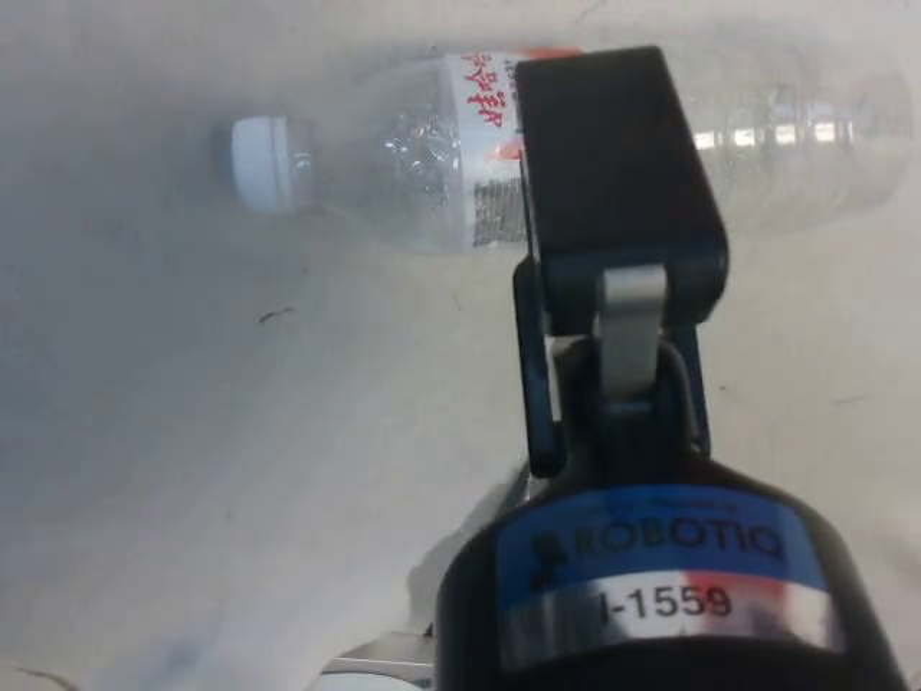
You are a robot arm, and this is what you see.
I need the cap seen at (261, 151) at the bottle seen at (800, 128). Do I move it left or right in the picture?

right

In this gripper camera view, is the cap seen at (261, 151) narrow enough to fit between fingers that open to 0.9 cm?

No.

